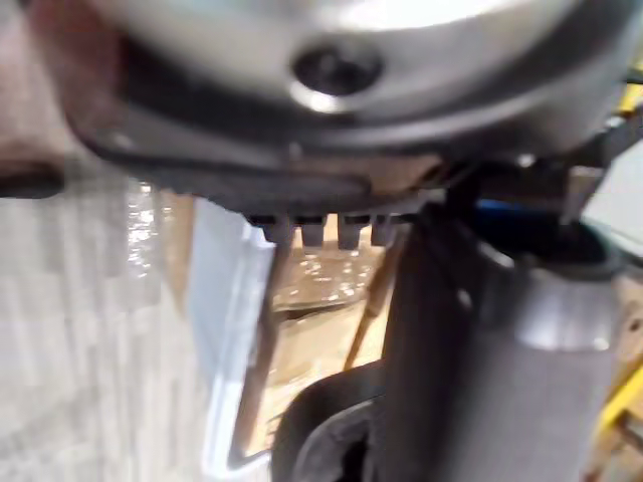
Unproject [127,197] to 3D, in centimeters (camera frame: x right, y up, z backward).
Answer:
(-46.8, 13.6, -68.3)

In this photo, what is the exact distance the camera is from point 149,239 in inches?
30.45

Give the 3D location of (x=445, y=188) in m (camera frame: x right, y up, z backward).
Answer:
(0.023, 0.014, -0.063)

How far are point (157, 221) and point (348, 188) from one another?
82.6cm

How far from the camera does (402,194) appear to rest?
69 millimetres

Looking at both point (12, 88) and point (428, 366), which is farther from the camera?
point (12, 88)

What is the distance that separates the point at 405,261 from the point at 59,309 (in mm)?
970

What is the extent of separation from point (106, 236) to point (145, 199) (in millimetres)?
123

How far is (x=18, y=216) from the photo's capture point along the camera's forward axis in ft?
1.934

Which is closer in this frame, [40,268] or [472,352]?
[472,352]

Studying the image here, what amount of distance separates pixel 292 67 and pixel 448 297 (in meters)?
0.045

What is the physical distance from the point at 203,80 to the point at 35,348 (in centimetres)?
106.5

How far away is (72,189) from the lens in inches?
24.34

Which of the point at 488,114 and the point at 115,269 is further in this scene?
the point at 115,269

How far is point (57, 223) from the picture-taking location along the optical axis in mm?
633

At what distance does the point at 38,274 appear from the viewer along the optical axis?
0.667m

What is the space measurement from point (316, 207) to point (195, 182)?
0.032m

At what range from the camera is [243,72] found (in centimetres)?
4.2

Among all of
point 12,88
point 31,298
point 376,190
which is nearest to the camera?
point 376,190

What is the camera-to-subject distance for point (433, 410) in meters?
0.060

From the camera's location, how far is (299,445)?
164 mm

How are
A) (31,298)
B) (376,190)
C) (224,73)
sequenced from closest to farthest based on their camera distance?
(224,73)
(376,190)
(31,298)

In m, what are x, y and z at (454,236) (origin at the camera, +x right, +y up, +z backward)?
(0.022, 0.004, -0.056)
